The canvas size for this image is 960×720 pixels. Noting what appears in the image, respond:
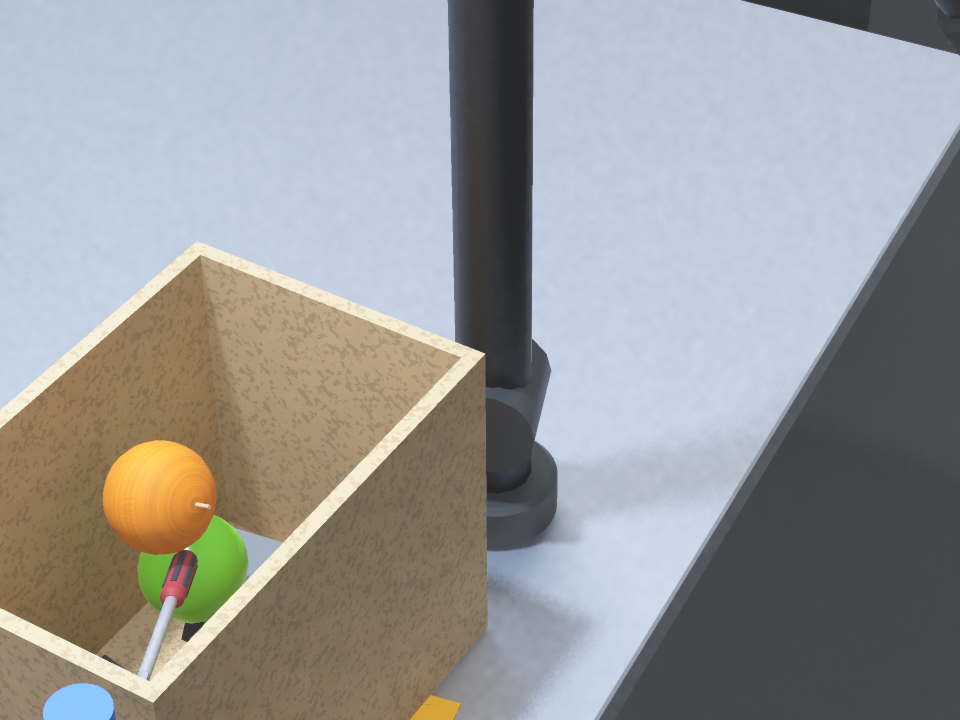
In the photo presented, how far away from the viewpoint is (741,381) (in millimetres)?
1621

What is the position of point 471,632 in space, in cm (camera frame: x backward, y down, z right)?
(-142.4, 16.6, -0.5)

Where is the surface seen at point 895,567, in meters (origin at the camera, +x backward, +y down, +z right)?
(-2.659, 0.236, 0.472)

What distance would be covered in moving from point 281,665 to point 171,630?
24.3 centimetres

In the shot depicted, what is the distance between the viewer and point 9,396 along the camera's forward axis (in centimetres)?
161.4

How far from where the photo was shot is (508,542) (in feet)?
4.89

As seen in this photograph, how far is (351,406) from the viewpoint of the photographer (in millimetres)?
1376

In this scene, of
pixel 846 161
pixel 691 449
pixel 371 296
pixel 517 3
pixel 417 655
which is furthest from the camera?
pixel 846 161

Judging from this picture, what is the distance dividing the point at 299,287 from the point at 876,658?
53.91 inches

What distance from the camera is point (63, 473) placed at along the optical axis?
132.5 centimetres

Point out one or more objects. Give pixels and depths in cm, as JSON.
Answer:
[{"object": "screwdriver", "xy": [171, 601], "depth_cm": 125.3}]

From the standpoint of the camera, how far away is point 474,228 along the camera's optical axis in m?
1.35

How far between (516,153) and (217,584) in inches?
11.61

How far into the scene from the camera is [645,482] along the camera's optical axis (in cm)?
154.3

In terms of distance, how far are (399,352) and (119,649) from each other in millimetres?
271

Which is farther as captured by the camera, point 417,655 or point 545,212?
point 545,212

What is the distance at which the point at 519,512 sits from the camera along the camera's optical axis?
4.848 feet

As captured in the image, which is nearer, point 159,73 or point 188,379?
point 188,379
